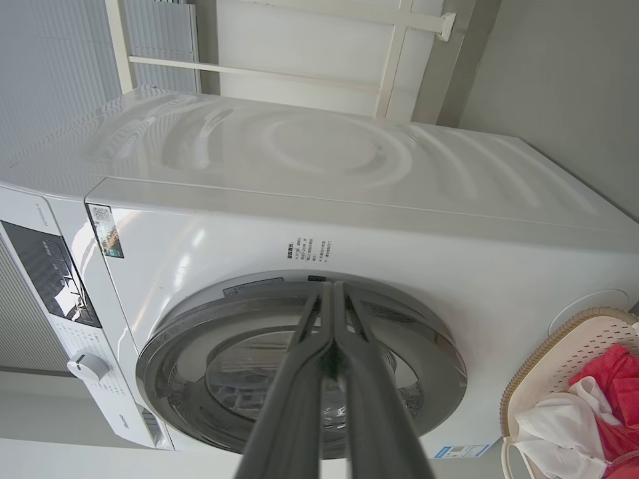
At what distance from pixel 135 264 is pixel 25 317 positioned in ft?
6.005

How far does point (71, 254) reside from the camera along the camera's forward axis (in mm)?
391

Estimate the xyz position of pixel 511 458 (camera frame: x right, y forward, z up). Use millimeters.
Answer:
(294, 484, -335)

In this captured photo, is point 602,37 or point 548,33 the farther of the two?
point 548,33

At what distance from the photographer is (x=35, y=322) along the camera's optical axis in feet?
5.434

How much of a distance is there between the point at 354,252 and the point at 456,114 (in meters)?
0.838

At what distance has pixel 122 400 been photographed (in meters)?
0.587

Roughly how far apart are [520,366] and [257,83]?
1.131 metres

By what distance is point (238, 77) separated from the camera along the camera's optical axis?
1142mm

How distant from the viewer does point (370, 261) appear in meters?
0.383

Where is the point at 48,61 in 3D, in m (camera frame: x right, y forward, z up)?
(-0.911, 1.063, 0.599)

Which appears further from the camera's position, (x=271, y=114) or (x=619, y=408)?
(x=271, y=114)

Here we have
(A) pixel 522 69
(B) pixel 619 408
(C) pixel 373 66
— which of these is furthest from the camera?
(C) pixel 373 66

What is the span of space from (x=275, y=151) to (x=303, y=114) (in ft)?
0.695

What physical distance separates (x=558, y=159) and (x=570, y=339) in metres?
0.367

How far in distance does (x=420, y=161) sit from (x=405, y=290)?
0.231 metres

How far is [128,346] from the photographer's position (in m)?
0.488

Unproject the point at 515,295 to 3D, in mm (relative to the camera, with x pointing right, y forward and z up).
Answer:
(254, 415, -73)

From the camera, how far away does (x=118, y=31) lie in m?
0.932

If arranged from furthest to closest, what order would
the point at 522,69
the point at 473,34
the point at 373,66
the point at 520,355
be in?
the point at 373,66, the point at 473,34, the point at 522,69, the point at 520,355

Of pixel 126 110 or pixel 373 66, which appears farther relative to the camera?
pixel 373 66

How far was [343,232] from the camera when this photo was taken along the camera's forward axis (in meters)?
0.360

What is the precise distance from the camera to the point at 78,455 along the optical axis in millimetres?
1534
